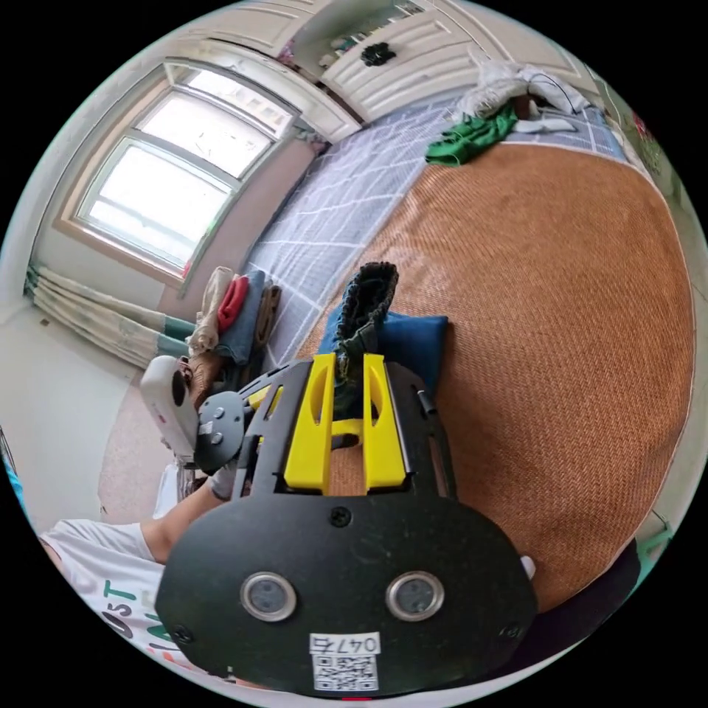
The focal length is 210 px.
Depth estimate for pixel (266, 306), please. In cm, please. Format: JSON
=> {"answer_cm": 80.6}
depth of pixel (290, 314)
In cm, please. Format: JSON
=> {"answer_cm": 71.7}
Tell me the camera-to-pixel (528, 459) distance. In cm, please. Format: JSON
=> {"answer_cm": 18.4}
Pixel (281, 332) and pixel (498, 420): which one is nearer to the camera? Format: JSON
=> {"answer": "pixel (498, 420)"}
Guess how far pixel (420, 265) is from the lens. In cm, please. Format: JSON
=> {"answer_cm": 40.7}
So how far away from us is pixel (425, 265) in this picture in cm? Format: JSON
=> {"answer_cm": 39.8}
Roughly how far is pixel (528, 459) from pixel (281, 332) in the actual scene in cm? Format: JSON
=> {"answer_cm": 74.7}
